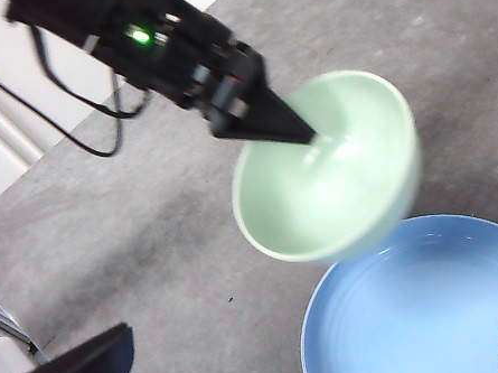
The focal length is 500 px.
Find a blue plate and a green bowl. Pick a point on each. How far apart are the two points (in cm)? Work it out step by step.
Blue plate: at (406, 318), depth ≈ 39.7 cm
Green bowl: at (322, 201), depth ≈ 39.6 cm
Gap in the image plane ≈ 11.4 cm
Depth gap = 39.7 − 39.6 = 0.1 cm
Total distance = √(gap in the image plane² + depth gap²) = √(11.4² + 0.1²) = 11.4 cm
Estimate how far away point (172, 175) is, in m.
0.626
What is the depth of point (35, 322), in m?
0.549
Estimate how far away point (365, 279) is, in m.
0.423
